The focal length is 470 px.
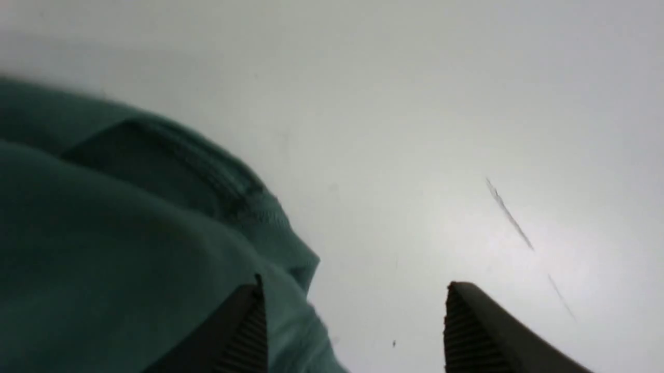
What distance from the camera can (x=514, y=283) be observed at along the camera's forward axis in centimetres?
22.0

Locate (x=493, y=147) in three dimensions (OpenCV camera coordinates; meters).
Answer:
(0.067, -0.021, 0.207)

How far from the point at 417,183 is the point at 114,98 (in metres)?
0.120

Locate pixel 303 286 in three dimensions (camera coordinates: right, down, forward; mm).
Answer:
(-16, 37, 191)

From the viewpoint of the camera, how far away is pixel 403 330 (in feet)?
0.682

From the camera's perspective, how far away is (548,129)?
0.702 ft

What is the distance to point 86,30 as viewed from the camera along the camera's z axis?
6.24 inches

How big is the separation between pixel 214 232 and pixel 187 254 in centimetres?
1.2

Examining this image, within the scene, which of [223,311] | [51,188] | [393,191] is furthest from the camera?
[393,191]

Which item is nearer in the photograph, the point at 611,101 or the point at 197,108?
the point at 197,108

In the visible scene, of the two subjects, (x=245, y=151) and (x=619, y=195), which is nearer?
(x=245, y=151)

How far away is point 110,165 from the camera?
0.551ft

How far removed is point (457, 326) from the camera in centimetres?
10.8

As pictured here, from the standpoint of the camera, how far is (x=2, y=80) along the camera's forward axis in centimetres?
15.4

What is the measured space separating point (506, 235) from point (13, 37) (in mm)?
204

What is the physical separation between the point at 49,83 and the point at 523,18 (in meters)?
0.185

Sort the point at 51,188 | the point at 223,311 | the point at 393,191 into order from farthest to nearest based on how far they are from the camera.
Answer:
the point at 393,191 > the point at 51,188 > the point at 223,311

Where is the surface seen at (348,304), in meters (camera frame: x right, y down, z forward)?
(0.003, 0.046, 0.199)

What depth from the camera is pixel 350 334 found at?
0.659ft

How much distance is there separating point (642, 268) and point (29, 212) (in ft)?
0.889

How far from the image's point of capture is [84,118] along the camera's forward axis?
6.35 inches

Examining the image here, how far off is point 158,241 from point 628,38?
224mm
